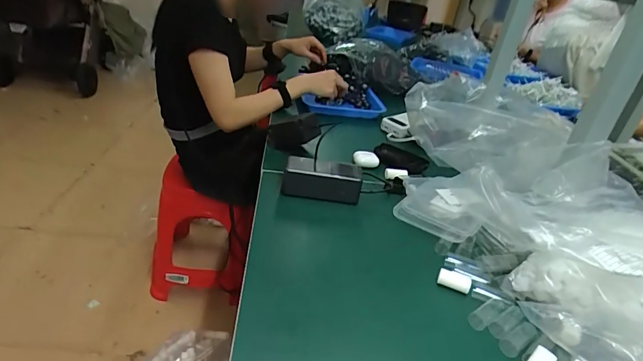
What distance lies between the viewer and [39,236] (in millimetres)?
1494

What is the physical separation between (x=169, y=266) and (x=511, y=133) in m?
1.083

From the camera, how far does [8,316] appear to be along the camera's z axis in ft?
4.046

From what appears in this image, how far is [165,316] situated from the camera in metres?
1.321

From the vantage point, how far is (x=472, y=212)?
665 millimetres

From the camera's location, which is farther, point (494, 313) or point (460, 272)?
point (460, 272)

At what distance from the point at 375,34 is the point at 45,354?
6.877ft

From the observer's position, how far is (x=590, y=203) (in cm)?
55.0

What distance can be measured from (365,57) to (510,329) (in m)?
1.133

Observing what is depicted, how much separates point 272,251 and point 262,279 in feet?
0.205

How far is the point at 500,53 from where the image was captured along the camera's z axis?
2.698 feet

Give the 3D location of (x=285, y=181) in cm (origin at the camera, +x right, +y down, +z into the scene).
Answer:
(-5.9, 0.2, 66.9)

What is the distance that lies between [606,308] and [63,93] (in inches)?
107.55

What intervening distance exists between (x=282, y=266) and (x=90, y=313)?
3.420 feet

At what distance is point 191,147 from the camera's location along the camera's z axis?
1.001m

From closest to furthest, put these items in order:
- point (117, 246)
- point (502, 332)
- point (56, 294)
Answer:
point (502, 332) < point (56, 294) < point (117, 246)

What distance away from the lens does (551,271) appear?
1.666ft

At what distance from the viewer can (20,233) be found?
1.484m

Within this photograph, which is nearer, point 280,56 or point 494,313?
point 494,313

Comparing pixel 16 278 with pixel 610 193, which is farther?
pixel 16 278

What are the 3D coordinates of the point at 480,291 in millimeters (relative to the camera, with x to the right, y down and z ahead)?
(211, 148, 533)

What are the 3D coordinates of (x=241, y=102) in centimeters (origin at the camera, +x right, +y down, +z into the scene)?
(-19.1, -18.5, 95.5)

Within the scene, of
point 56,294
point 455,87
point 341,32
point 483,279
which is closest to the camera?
point 483,279
